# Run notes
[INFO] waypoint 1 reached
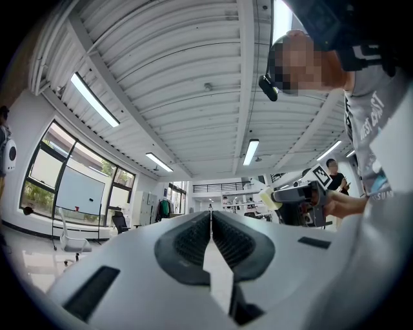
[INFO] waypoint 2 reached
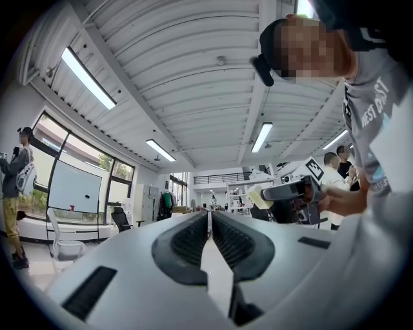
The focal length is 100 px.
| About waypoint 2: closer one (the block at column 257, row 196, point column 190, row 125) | The block at column 257, row 196 |
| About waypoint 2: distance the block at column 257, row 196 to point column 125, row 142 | 3.51 meters |
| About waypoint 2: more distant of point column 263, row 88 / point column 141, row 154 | Point column 141, row 154 |
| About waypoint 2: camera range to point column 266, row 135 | 1.90 meters |
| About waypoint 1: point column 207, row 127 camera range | 2.01 meters |
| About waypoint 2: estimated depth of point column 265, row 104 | 1.57 meters |
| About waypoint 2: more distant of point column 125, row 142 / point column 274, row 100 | Point column 125, row 142 |
